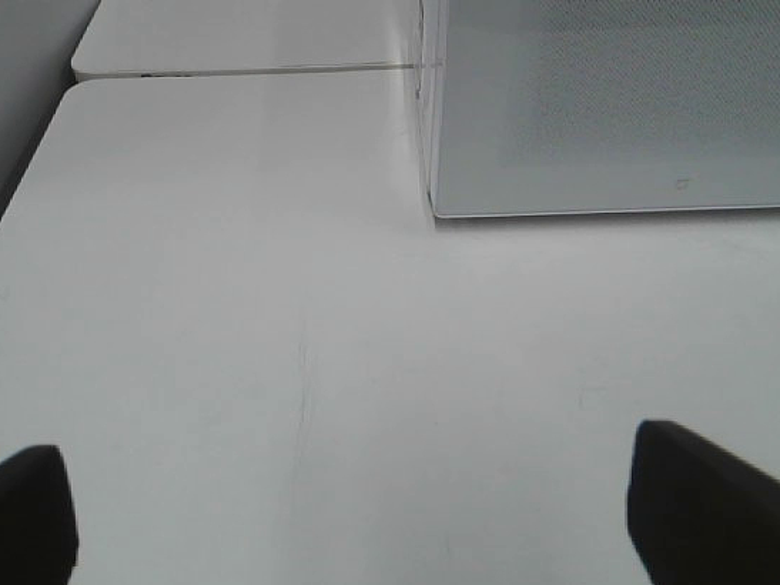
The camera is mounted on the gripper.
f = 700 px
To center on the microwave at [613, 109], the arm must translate right.
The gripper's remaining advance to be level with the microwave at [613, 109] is 37.1 cm.
